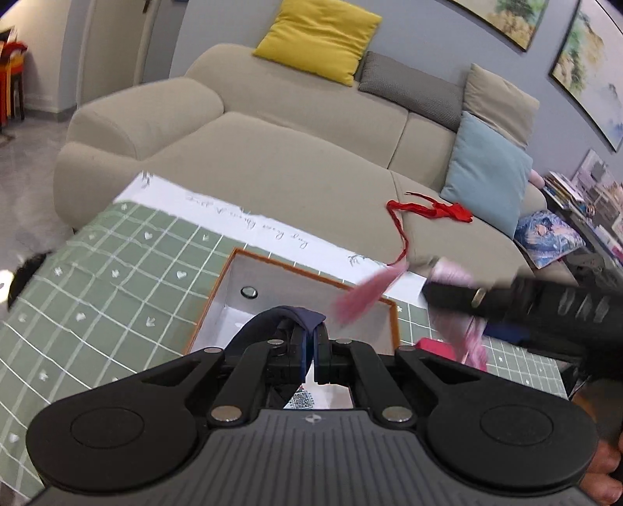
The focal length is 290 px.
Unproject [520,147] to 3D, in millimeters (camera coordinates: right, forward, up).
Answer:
(1026, 1091, 558)

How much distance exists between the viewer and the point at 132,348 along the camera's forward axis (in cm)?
30.0

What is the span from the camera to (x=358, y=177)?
3.018 feet

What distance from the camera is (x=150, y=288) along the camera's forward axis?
1.221 ft

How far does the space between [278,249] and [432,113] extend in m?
1.00

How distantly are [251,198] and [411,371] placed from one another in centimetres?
60.1

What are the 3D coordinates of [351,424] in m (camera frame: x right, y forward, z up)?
(0.009, 0.057, -0.036)

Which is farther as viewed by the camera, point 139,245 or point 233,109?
point 233,109

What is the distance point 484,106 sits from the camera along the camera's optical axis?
40.87 inches

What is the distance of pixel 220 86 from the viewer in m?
1.03

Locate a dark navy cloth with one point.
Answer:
[290, 316]

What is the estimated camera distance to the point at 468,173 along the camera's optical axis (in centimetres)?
102.8

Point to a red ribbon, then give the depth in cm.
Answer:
(428,210), 85.3 cm

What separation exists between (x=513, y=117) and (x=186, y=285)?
1.50 metres

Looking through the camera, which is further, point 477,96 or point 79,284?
point 477,96

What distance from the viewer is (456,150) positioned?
1.06 metres

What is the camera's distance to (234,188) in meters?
0.64

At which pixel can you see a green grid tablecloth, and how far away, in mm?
[97, 280], 340 mm

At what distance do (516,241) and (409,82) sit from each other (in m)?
0.86

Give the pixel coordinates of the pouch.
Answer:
(453, 274)

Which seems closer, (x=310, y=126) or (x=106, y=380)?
(x=106, y=380)

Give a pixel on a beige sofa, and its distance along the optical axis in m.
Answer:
(272,164), 0.786 m
